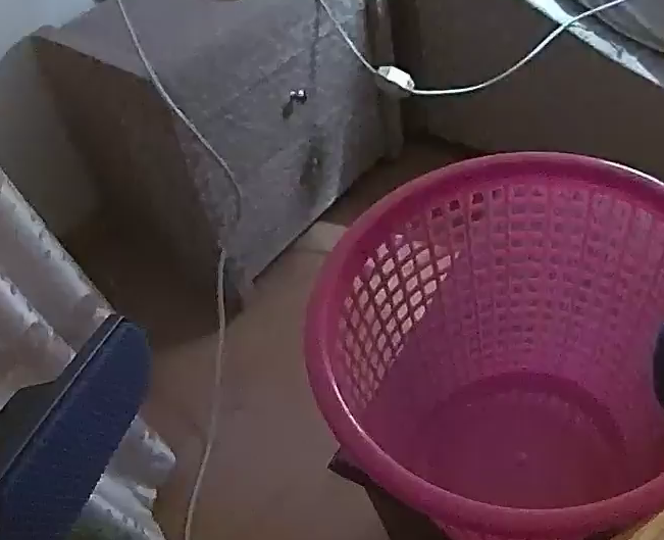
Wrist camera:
Depth comparison of the spot at (423, 129) and the spot at (531, 18): the farther is the spot at (423, 129).
The 3D distance between the spot at (236, 276) and the spot at (531, 18) comes to 0.59 m.
The camera sees the spot at (312, 477) at a depth of 0.82 m.
In the real scene, the spot at (420, 20) and the spot at (423, 129) are separated by 0.24 m, point to point.
Checking the spot at (236, 276) against the spot at (185, 485), the farther from the camera turns out to be the spot at (236, 276).
